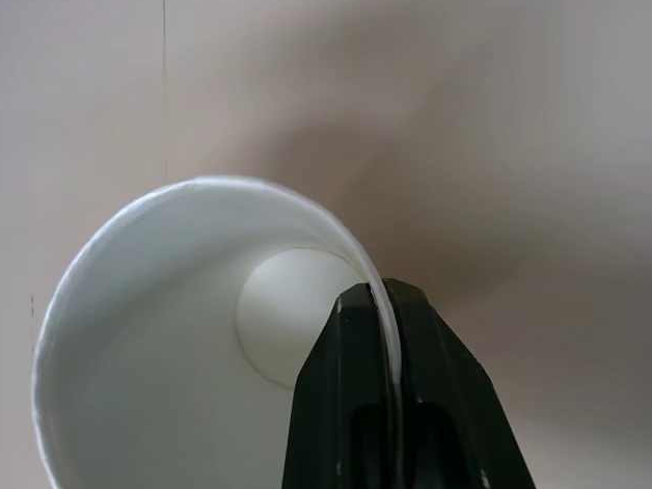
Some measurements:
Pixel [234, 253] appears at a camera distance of 12cm.
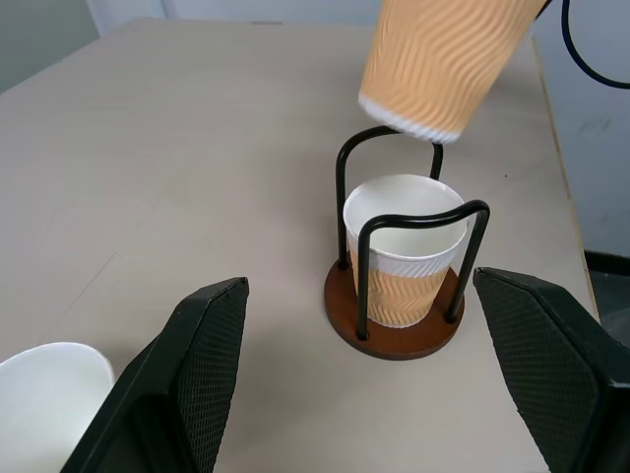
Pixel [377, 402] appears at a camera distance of 25cm.
